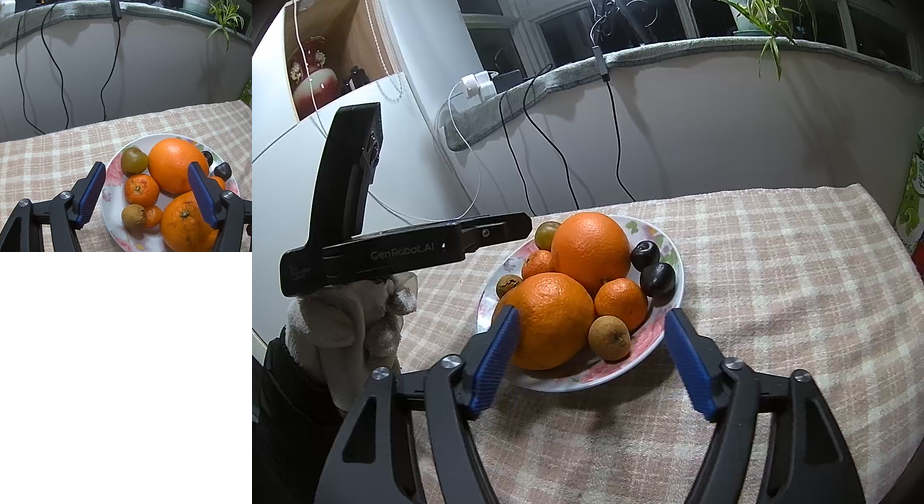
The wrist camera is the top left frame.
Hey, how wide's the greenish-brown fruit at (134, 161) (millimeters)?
32
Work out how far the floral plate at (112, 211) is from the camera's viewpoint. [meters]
0.14
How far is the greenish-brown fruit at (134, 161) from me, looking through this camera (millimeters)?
165
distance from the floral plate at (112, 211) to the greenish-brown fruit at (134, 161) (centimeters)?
6
